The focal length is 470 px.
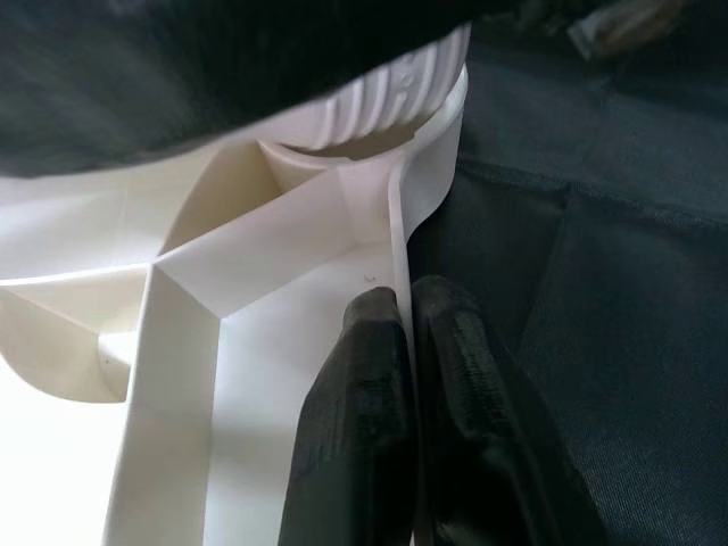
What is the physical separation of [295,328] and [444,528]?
79 millimetres

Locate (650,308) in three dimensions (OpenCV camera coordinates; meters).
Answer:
(0.067, 0.009, 0.110)

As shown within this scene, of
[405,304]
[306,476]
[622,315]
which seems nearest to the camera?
[306,476]

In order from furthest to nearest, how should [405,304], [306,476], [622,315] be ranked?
[622,315] → [405,304] → [306,476]

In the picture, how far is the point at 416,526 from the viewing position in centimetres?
6.7

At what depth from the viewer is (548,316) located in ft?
0.373

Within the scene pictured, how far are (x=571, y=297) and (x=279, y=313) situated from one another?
79mm

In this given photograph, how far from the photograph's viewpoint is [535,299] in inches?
4.58

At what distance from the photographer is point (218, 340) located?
0.136 metres

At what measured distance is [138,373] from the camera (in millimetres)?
106

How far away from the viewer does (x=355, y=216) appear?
124 millimetres

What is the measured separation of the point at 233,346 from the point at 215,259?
28mm

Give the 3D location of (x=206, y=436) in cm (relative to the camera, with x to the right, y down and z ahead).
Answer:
(-4.2, 4.3, 12.1)

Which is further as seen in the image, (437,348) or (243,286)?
(243,286)

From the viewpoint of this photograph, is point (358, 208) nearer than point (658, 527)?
No

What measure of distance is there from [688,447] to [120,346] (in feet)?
0.521

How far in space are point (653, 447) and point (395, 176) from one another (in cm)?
7.9

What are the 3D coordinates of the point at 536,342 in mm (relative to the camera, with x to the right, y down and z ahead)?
(40, 17, 111)

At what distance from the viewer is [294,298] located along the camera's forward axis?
0.442ft

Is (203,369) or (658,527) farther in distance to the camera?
(203,369)

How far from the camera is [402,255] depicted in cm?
9.3

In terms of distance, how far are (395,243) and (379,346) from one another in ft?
0.107

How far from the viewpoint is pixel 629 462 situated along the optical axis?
9.5cm
